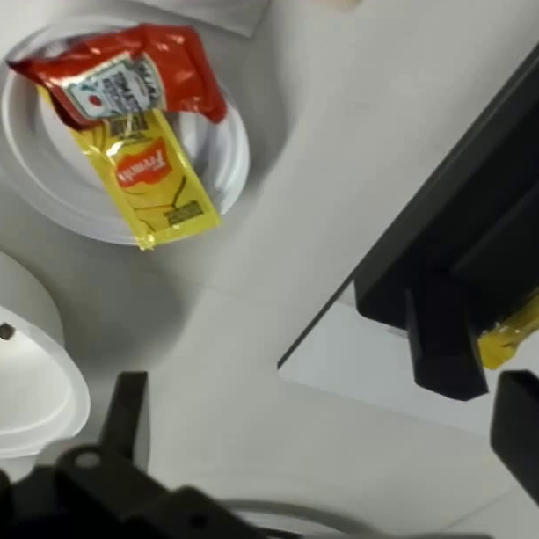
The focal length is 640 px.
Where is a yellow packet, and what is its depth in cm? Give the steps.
Position in the image: (132, 149)
Edges: (115, 119), (181, 238)
Size in the image = sqrt((181 - 115)^2 + (238 - 119)^2) = 136 px
True size: about 5.2 cm
Distance from the camera = focal length * true size / size in the image = 640 * 5.2 / 136 = 24.5 cm
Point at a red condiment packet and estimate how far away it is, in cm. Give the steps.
Position in the image: (135, 70)
Edges: (32, 80), (211, 72)
Size in the image = sqrt((211 - 32)^2 + (80 - 72)^2) = 179 px
True size: about 5.9 cm
Distance from the camera = focal length * true size / size in the image = 640 * 5.9 / 179 = 21.1 cm
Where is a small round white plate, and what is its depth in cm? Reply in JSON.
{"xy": [49, 171], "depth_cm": 25.1}
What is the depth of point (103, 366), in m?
0.368
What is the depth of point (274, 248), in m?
0.284
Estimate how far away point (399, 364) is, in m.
0.336
